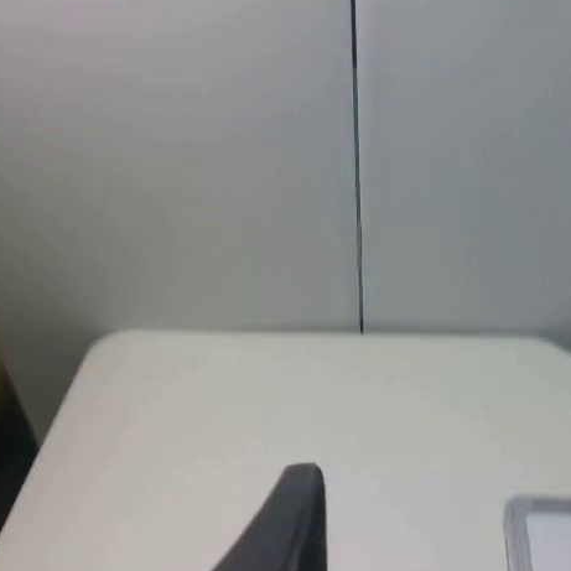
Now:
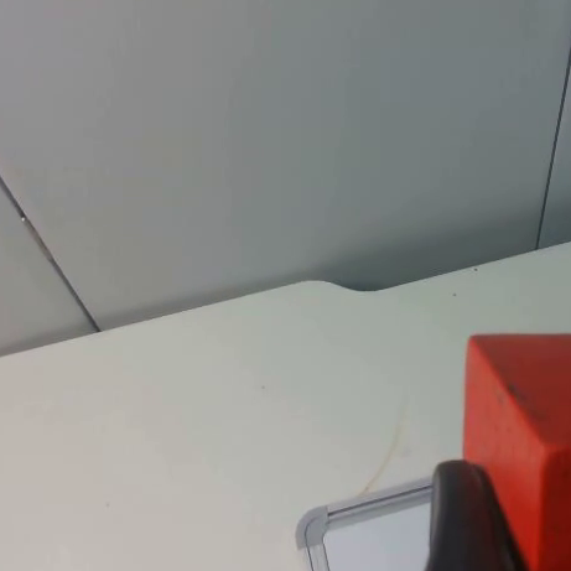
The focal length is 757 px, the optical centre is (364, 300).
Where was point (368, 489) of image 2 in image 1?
[568, 495]
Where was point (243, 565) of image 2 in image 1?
[457, 517]
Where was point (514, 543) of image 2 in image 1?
on the gripper
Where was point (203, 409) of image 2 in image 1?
[438, 405]
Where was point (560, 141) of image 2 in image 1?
out of view
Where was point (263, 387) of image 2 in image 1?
[488, 403]
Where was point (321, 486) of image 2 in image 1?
[528, 482]
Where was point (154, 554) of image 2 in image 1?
[387, 489]
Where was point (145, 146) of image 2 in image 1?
[464, 194]
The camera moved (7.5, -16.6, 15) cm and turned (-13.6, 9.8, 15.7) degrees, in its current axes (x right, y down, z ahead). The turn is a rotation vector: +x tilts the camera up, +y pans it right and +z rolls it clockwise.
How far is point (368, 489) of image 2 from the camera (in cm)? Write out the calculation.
Same point in image 1: (568, 495)
Lens distortion: small
Corrected for the turn = (568, 495) rotated by (13.6, -9.8, -15.7) degrees = (450, 268)
Disparity in y = 268 − 489 = -221 px
Pixels from centre = 268 − 300 = -32 px
Depth = (focal length × move down − pixels from centre × move ahead) / disparity = (757 × (-16.6) − (-32) × 15) / (-221) = (-12566.2 − (-480)) / (-221) = -12086.2 / (-221) = 54.7 cm
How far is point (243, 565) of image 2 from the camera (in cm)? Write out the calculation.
Same point in image 1: (457, 517)
Lens distortion: small
Corrected for the turn = (457, 517) rotated by (13.6, -9.8, -15.7) degrees = (356, 318)
Disparity in y = 318 − 565 = -247 px
Pixels from centre = 318 − 300 = 18 px
Depth = (focal length × move down − pixels from centre × move ahead) / disparity = (757 × (-16.6) − 18 × 15) / (-247) = (-12566.2 − 270) / (-247) = -12836.2 / (-247) = 52.0 cm
